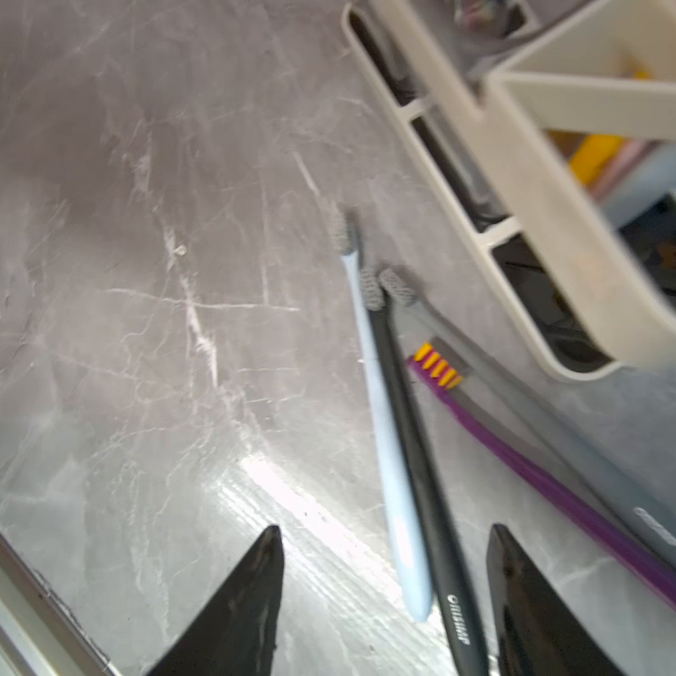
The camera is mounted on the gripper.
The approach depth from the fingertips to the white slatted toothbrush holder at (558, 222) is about 2.3 cm.
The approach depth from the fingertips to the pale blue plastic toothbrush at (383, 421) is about 8.8 cm.
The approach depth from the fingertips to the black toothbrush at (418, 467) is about 7.2 cm.
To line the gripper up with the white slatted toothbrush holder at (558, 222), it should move 3.8 cm right and 7.0 cm up.
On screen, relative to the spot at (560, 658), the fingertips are higher.
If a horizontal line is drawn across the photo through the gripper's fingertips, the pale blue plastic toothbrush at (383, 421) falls above it.
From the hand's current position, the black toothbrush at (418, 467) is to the right.
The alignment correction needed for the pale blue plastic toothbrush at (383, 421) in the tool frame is 0.2 cm left and 3.4 cm down.
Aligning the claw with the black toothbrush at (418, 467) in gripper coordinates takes 1.5 cm right and 4.7 cm down.
